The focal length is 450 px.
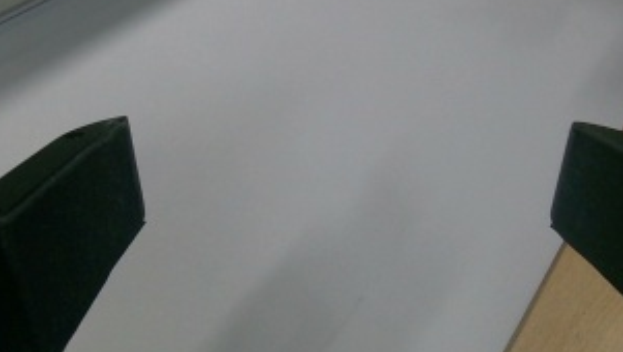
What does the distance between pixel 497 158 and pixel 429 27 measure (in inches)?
3.18

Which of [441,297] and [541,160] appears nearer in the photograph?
[441,297]

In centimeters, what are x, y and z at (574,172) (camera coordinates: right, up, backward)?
(5.2, 0.1, -8.9)

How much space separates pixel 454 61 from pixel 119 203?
0.18 meters

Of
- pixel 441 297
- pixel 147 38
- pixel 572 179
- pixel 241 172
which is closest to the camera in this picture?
pixel 572 179

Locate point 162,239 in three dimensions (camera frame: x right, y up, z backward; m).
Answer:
(-0.052, -0.022, -0.160)

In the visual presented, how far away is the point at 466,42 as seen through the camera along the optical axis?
0.22 metres

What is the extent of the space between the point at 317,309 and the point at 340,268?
16mm

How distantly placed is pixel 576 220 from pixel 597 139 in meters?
0.02

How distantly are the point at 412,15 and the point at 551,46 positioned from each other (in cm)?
7.2

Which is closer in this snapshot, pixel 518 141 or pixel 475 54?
pixel 518 141

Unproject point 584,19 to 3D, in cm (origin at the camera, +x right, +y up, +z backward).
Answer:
(14.7, 8.4, -23.4)

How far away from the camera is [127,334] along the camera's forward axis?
143 millimetres

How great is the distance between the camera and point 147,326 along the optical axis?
14.5 cm

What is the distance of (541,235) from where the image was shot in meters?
0.17

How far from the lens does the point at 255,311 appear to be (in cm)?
14.8

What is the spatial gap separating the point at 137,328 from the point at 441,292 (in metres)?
0.10

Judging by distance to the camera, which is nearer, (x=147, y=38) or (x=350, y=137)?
(x=350, y=137)

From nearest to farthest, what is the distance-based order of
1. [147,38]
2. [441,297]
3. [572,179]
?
[572,179] < [441,297] < [147,38]

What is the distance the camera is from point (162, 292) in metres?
0.15

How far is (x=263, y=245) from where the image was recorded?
0.16m

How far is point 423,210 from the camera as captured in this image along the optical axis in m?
0.17

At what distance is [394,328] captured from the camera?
148mm
